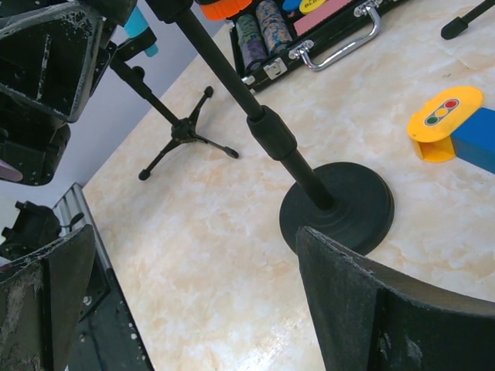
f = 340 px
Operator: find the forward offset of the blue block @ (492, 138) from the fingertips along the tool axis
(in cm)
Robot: Roughly 10.6 centimeters
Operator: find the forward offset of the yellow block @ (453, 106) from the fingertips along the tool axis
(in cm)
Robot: Roughly 15.3 centimeters
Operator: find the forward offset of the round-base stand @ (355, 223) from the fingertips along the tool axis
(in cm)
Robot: Roughly 8.6 centimeters
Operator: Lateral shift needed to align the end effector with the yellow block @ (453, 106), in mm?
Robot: Right by 216 millimeters
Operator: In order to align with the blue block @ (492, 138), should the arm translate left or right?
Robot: Right
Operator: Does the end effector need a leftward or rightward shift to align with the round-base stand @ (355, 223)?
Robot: Right
